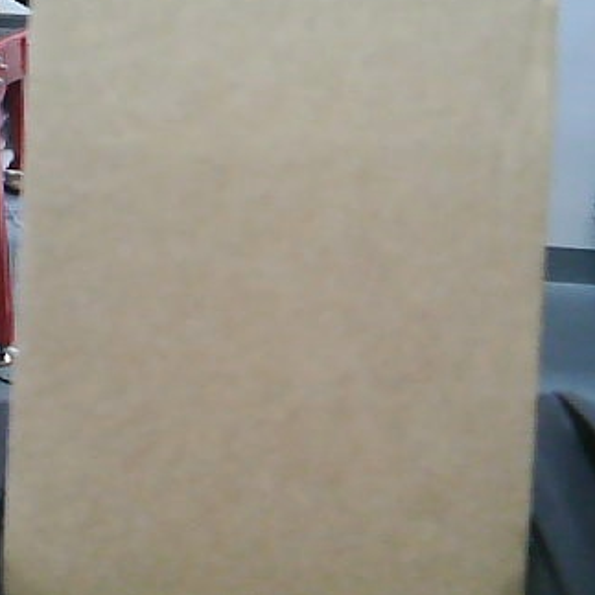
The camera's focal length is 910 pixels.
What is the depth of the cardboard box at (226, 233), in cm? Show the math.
Physical size ≈ 4.5 cm
Opposite edges: (26, 224), (544, 249)
Size in the image = √((544 − 26)² + (249 − 224)²) = 519 px
Distance = focal length × physical size / size in the image = 910 × 4.5 / 519 = 7.9 cm
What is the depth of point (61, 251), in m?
0.078
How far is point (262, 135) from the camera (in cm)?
7.7
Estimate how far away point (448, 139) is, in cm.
7.7
